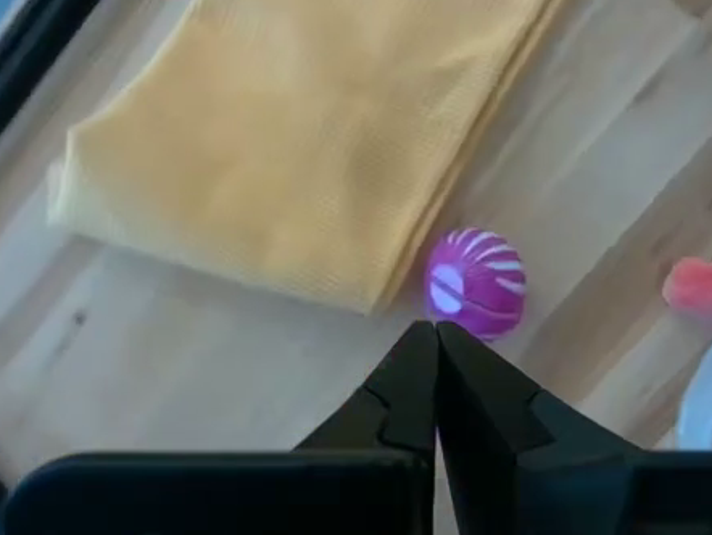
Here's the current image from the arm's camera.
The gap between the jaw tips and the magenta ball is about 13.7 cm.
